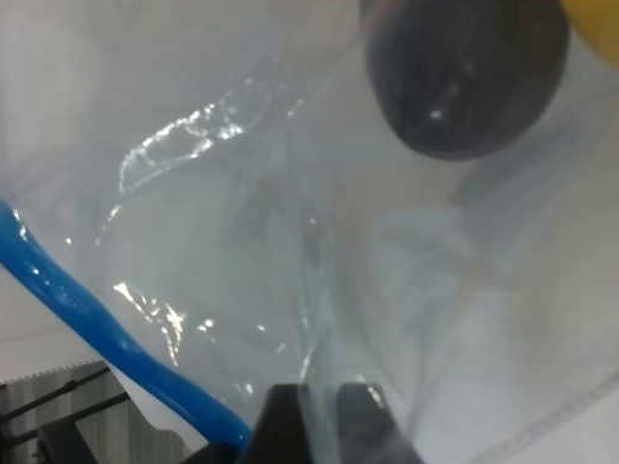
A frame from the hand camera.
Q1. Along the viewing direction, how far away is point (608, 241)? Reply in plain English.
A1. Its depth is about 0.22m.

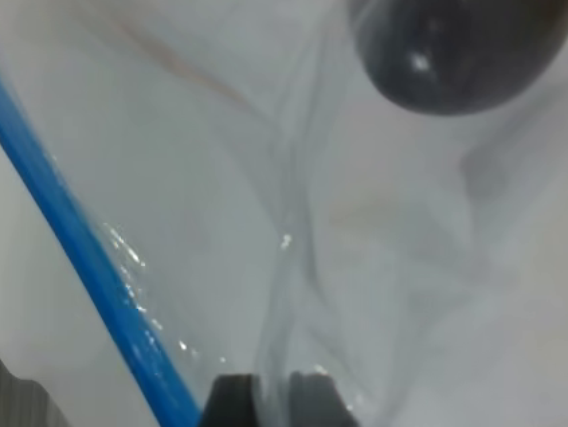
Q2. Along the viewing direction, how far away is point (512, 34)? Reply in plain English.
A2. Its depth is about 0.21m.

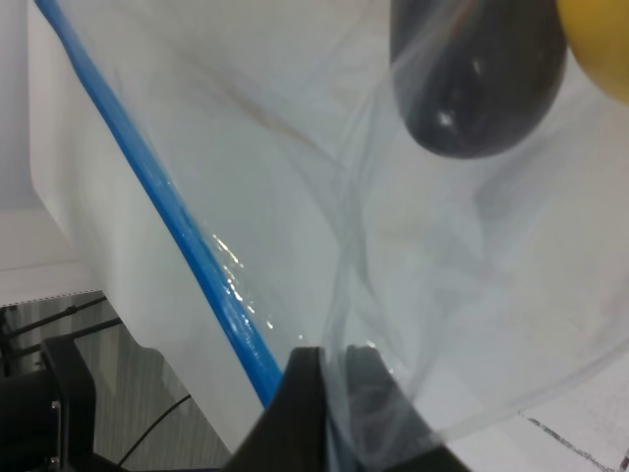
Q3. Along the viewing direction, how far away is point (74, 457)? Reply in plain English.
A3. Its depth is about 0.09m.

